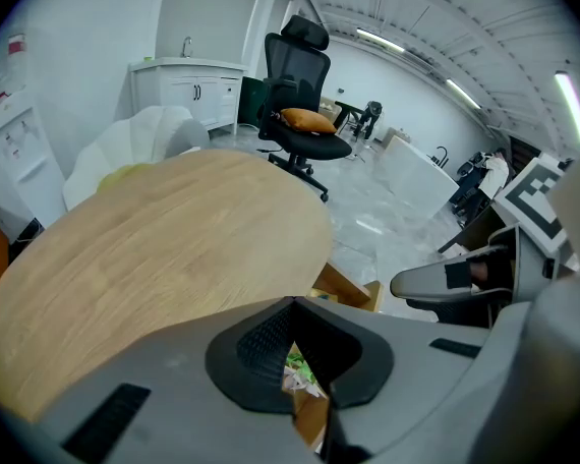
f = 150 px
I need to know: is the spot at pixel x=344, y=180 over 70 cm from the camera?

Yes.

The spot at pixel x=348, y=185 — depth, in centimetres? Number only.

147.2

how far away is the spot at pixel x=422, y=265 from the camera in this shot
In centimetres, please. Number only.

102.8

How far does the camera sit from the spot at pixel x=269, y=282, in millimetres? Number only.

230

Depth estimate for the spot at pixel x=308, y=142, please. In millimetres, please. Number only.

708

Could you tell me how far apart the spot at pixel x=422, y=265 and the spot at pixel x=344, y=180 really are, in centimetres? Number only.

109.1

